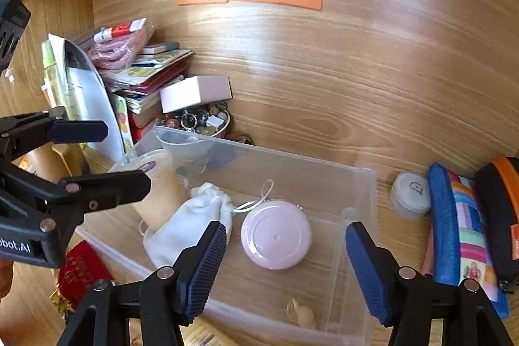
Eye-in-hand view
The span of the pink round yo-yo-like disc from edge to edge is 5.9 cm.
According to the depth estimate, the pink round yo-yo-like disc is 19.1 cm from the camera.
